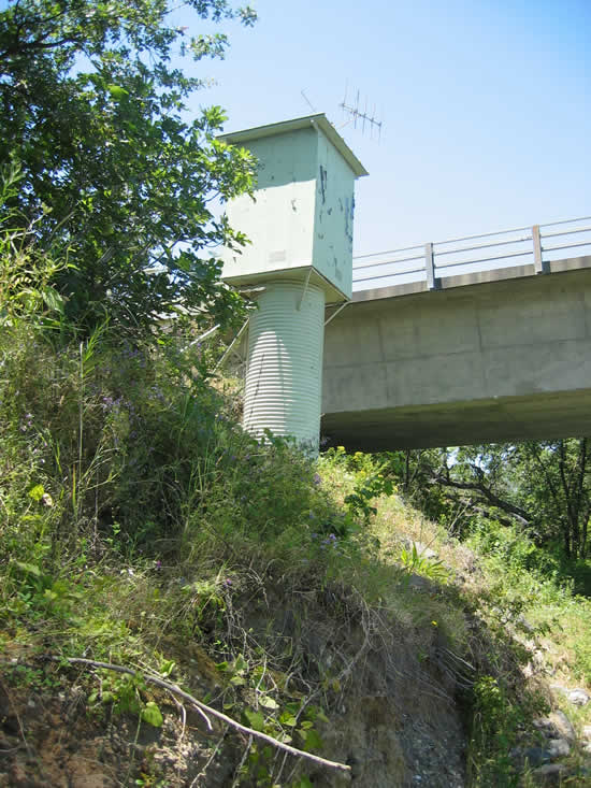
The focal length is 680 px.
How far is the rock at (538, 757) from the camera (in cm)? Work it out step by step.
Opposite edges: (525, 756), (552, 756)
Actual size ≈ 23.7 cm
Size in the image = 552 - 525 = 27 px
Distance from the camera = focal length × actual size / size in the image = 680 × 23.7 / 27 = 596.9 cm
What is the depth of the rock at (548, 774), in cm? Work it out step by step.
Opposite edges: (533, 774), (567, 774)
Actual size ≈ 28.3 cm
Size in the image = 567 - 533 = 34 px
Distance from the camera = focal length × actual size / size in the image = 680 × 28.3 / 34 = 566.0 cm
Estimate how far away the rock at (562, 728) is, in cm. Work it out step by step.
Opposite edges: (552, 712), (574, 742)
Actual size ≈ 36.7 cm
Size in the image = √((574 - 552)² + (742 - 712)²) = 37 px
Distance from the camera = focal length × actual size / size in the image = 680 × 36.7 / 37 = 674.5 cm
